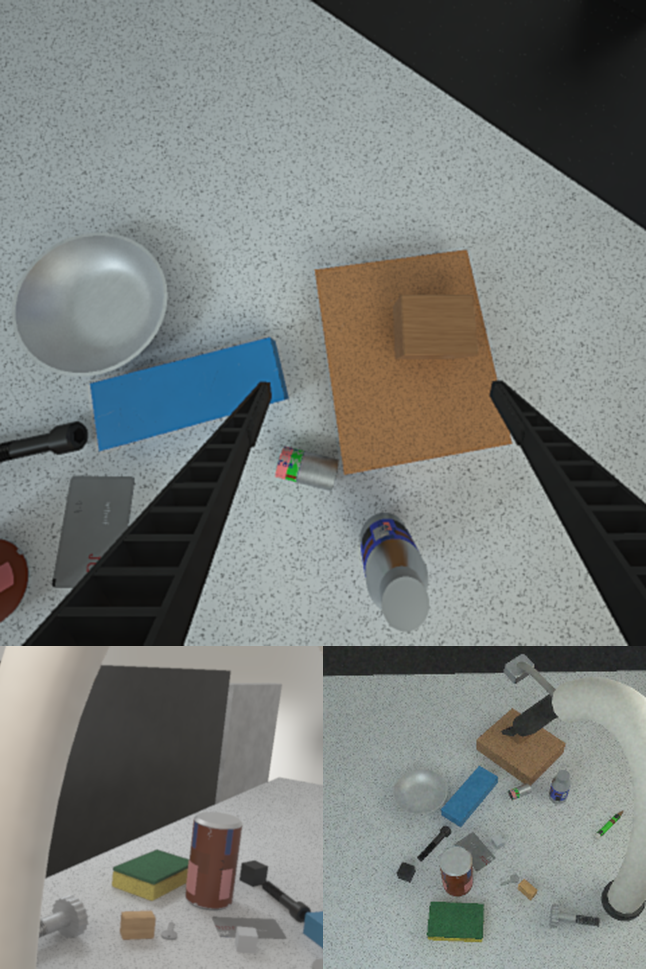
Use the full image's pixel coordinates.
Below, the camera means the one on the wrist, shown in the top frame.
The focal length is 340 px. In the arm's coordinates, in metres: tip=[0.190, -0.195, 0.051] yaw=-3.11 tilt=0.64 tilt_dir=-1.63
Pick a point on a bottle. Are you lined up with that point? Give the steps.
Bottle: at (395, 572)
Where the gripper would land if lowered straight down: (358, 388)
Error right in the picture ≈ 0.020 m
Error up in the picture ≈ -0.117 m
Picture right, in the arm's axes = (cos(yaw), sin(yaw)) = (cos(-3.11), sin(-3.11)) = (-1.000, -0.032)
Picture up, in the arm's axes = (-sin(yaw), cos(yaw)) = (0.032, -1.000)
Move = error right * picture right + error up * picture up = 0.020 * (-1.000, -0.032) + (-0.117) * (0.032, -1.000) = (-0.024, 0.116) m
Target = tip + move = (0.190, -0.195) + (-0.024, 0.116) = (0.166, -0.079) m
Distance to move = sqrt((-0.024)^2 + 0.116^2) = 0.118 m
Lined up (within 0.02 m)? 0.118 >= 0.02, so no
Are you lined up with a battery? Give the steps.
Battery: at (307, 468)
Where the gripper would land if lowered straight down: (358, 388)
Error right in the picture ≈ -0.042 m
Error up in the picture ≈ -0.066 m
Picture right, in the arm's axes = (cos(yaw), sin(yaw)) = (cos(-3.11), sin(-3.11)) = (-1.000, -0.032)
Picture up, in the arm's axes = (-sin(yaw), cos(yaw)) = (0.032, -1.000)
Move = error right * picture right + error up * picture up = -0.042 * (-1.000, -0.032) + (-0.066) * (0.032, -1.000) = (0.040, 0.067) m
Target = tip + move = (0.190, -0.195) + (0.040, 0.067) = (0.230, -0.128) m
Distance to move = sqrt(0.040^2 + 0.067^2) = 0.078 m
Lined up (within 0.02 m)? 0.078 >= 0.02, so no
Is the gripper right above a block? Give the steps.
Block: at (183, 392)
Where the gripper would land if lowered straight down: (358, 388)
Error right in the picture ≈ -0.147 m
Error up in the picture ≈ -0.001 m
Picture right, in the arm's axes = (cos(yaw), sin(yaw)) = (cos(-3.11), sin(-3.11)) = (-1.000, -0.032)
Picture up, in the arm's axes = (-sin(yaw), cos(yaw)) = (0.032, -1.000)
Move = error right * picture right + error up * picture up = -0.147 * (-1.000, -0.032) + (-0.001) * (0.032, -1.000) = (0.147, 0.006) m
Target = tip + move = (0.190, -0.195) + (0.147, 0.006) = (0.337, -0.189) m
Distance to move = sqrt(0.147^2 + 0.006^2) = 0.147 m
Lined up (within 0.02 m)? 0.147 >= 0.02, so no
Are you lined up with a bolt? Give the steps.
Bolt: at (53, 442)
Where the gripper would land if lowered straight down: (358, 388)
Error right in the picture ≈ -0.249 m
Error up in the picture ≈ -0.041 m
Picture right, in the arm's axes = (cos(yaw), sin(yaw)) = (cos(-3.11), sin(-3.11)) = (-1.000, -0.032)
Picture up, in the arm's axes = (-sin(yaw), cos(yaw)) = (0.032, -1.000)
Move = error right * picture right + error up * picture up = -0.249 * (-1.000, -0.032) + (-0.041) * (0.032, -1.000) = (0.248, 0.049) m
Target = tip + move = (0.190, -0.195) + (0.248, 0.049) = (0.438, -0.146) m
Distance to move = sqrt(0.248^2 + 0.049^2) = 0.253 m
Lined up (within 0.02 m)? 0.253 >= 0.02, so no
